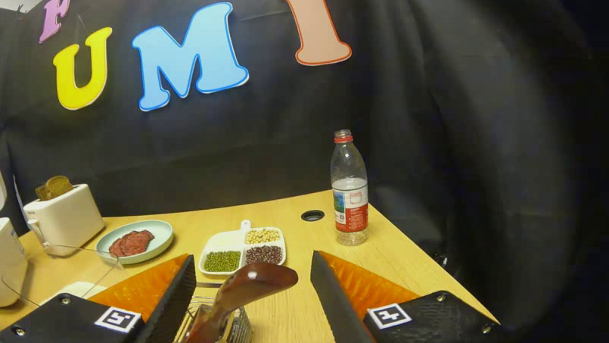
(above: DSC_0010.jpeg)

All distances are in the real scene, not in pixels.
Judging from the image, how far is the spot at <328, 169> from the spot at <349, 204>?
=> 0.278 m
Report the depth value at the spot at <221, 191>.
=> 0.648 m
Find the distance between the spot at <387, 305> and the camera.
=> 0.087 m
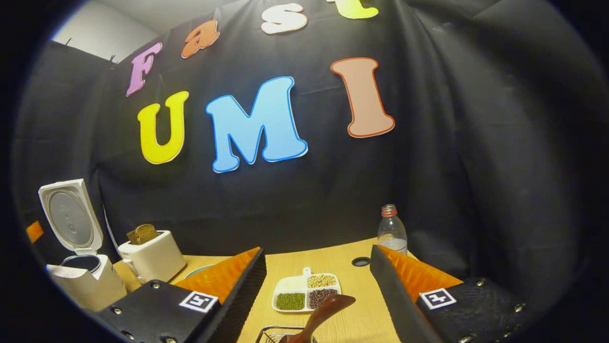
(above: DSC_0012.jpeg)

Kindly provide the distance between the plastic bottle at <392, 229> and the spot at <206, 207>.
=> 0.608 m
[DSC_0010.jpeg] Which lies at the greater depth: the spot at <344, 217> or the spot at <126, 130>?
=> The spot at <126, 130>
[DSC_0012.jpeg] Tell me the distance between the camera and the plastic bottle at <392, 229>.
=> 0.353 m
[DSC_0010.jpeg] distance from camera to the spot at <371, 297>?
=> 0.096 m
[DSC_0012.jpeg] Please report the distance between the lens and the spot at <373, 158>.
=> 0.601 m
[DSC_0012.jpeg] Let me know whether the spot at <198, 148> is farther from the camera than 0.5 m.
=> Yes
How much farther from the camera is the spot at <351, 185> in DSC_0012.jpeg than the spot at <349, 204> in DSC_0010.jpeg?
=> 0.213 m
